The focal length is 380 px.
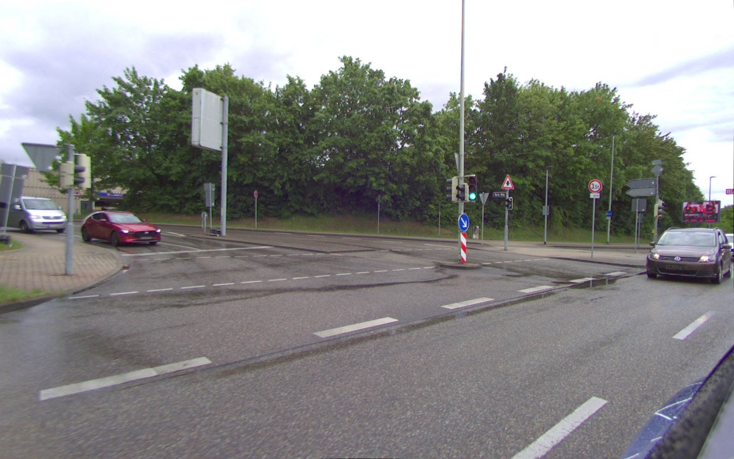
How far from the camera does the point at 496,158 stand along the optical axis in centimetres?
3510

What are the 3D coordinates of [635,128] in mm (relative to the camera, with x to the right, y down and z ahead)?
(30646, -10432, 42444)

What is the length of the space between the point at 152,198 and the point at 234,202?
9155 millimetres

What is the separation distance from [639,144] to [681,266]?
135ft

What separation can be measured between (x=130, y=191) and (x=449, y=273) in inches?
1417

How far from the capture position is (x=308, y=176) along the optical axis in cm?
3339

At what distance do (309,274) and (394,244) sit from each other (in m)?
10.5

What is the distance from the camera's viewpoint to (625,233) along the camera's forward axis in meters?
46.7

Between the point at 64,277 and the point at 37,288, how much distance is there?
1.44m

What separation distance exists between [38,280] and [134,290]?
2436 mm

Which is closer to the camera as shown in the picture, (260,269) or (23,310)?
(23,310)

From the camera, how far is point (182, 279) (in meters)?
9.45

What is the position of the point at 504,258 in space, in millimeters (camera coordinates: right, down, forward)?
(5960, 1347, 15944)

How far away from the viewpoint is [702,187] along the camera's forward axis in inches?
2424

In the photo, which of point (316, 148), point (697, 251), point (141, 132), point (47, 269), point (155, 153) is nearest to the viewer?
point (47, 269)

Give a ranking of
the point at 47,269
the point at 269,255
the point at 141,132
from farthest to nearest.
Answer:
1. the point at 141,132
2. the point at 269,255
3. the point at 47,269

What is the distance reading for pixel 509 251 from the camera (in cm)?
1931

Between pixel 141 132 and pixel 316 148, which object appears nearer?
pixel 316 148

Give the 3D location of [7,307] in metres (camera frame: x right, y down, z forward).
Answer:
(-6.13, 1.37, 6.57)

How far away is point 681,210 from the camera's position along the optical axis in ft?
190

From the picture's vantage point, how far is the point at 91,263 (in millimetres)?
11294

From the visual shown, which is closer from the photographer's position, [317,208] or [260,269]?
[260,269]

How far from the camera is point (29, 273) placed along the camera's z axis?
920cm
